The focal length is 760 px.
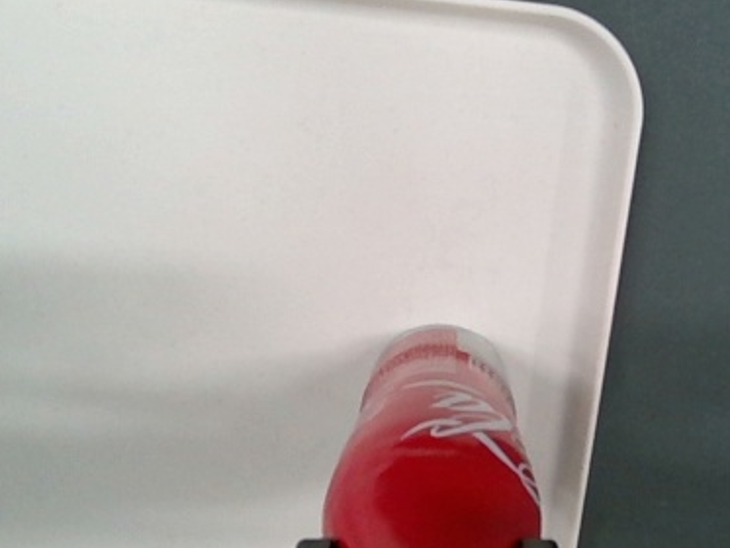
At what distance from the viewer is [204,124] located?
0.895 ft

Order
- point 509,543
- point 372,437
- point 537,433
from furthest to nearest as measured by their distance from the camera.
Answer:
1. point 537,433
2. point 372,437
3. point 509,543

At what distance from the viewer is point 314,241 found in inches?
10.89

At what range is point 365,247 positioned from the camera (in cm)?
27.5

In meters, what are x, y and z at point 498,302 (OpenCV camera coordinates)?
(0.049, 0.010, 0.274)

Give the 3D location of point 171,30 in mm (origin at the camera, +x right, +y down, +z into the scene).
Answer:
(-64, -81, 268)

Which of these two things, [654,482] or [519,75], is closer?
[519,75]

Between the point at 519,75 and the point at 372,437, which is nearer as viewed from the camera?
the point at 372,437

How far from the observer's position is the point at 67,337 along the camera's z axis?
29.2 cm

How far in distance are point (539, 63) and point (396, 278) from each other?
0.090 meters

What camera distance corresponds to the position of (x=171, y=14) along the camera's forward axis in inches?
10.52

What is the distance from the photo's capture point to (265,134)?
27.1 centimetres

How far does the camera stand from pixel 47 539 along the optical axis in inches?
12.13

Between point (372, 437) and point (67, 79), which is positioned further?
point (67, 79)

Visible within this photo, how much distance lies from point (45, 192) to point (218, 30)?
84 mm

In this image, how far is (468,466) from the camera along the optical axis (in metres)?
0.166

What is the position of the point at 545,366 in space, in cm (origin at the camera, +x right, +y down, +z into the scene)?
(6.7, 3.5, 27.6)

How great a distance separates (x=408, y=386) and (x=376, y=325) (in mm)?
66

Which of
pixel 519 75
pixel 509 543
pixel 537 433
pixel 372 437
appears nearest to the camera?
pixel 509 543

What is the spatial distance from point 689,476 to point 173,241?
0.709ft

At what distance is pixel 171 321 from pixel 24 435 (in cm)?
7.4

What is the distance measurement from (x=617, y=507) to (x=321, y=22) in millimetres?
212

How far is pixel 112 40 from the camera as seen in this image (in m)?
0.270
